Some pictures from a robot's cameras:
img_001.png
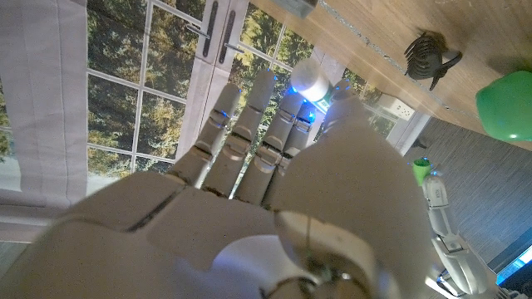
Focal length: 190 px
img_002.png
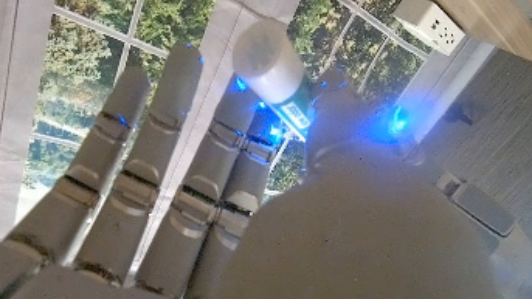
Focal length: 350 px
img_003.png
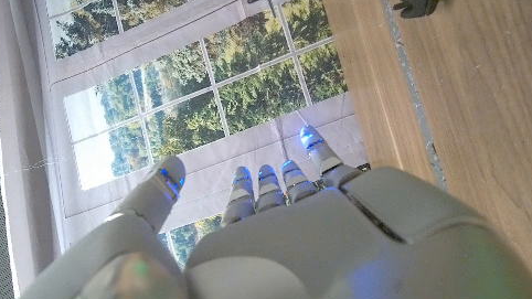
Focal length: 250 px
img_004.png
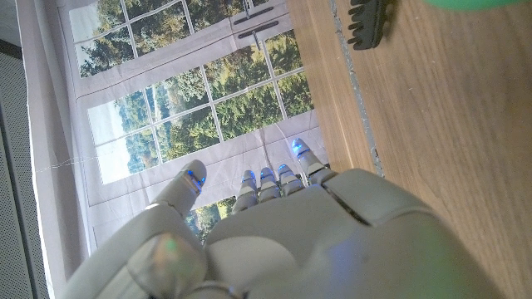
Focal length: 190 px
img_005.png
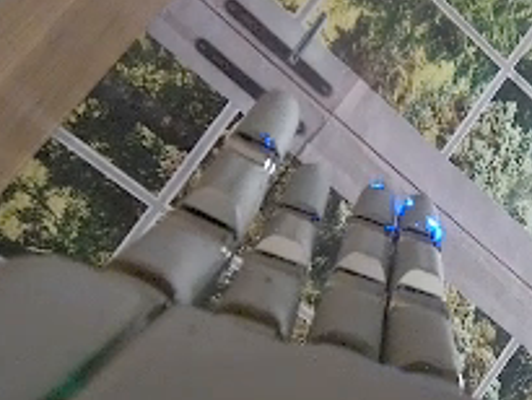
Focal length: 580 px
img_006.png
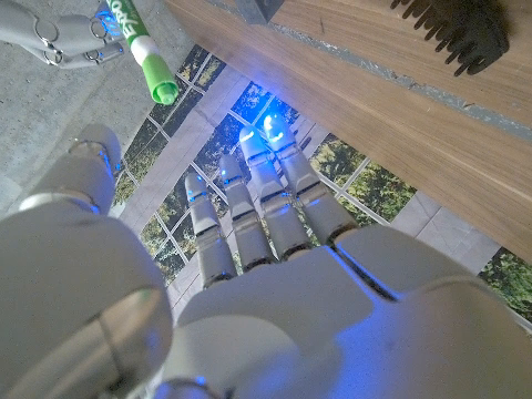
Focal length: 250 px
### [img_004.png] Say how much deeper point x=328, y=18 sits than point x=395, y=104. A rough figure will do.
about 10 cm

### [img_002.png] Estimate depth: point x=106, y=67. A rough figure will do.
about 56 cm

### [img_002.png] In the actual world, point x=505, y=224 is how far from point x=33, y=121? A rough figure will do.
about 62 cm

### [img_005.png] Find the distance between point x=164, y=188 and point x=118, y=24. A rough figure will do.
about 15 cm

